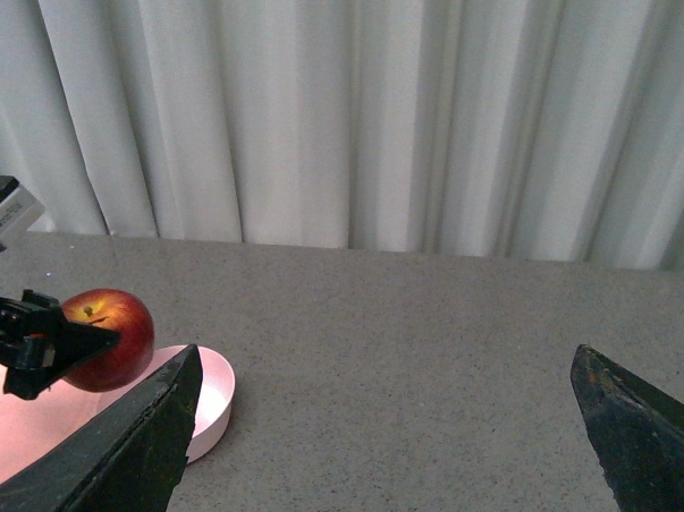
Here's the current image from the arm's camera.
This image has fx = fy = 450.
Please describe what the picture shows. The picture shows a black robotic gripper at the left holding a red apple over a pink bowl on a grey surface, with pale curtains behind and two dark gripper jaws at the lower edges.
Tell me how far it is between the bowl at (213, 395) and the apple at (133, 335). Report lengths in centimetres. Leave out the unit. 11.6
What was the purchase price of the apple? The price of the apple cannot be determined from the photo.
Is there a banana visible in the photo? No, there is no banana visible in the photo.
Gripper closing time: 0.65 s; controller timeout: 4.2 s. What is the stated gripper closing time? The stated gripper closing time is 0.65 s.
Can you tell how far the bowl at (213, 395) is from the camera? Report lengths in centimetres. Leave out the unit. 43.5
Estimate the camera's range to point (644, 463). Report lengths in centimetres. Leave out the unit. 7.9
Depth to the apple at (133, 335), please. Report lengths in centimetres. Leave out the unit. 35.4
